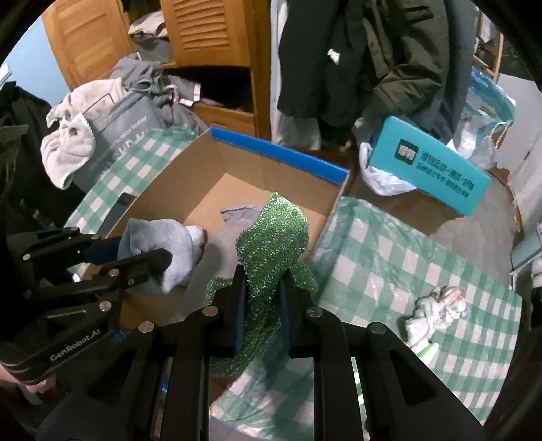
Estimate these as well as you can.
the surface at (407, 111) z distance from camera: 13.2 in
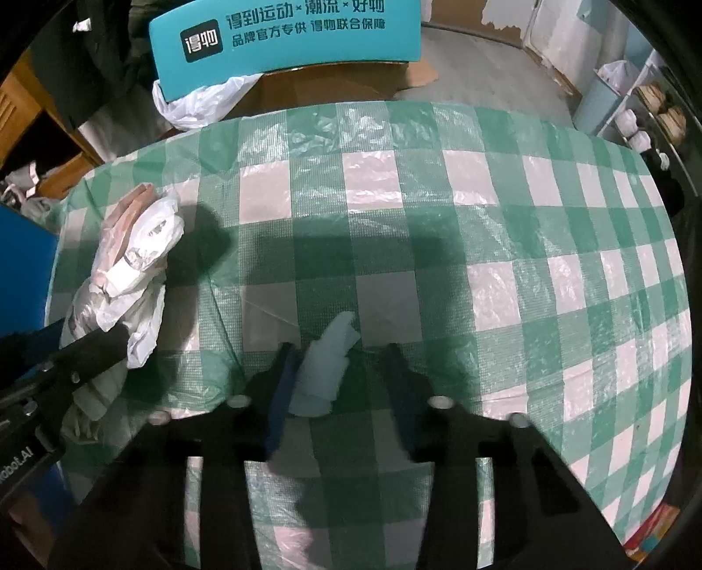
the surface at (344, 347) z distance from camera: 4.9 in
